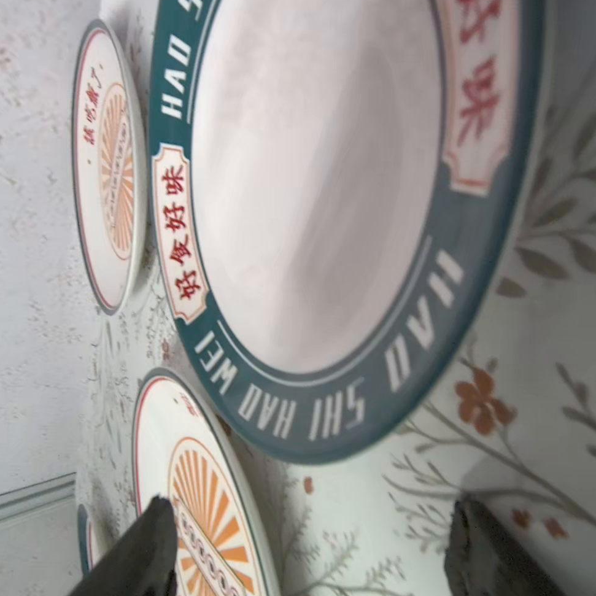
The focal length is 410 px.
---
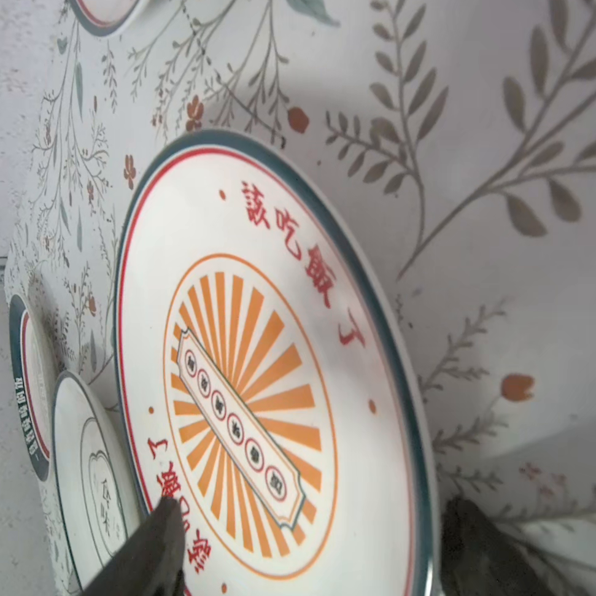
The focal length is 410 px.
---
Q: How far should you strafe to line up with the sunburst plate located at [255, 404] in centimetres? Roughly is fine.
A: 2 centimetres left.
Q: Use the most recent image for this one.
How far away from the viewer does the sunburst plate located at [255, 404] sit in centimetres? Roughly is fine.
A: ~14 centimetres.
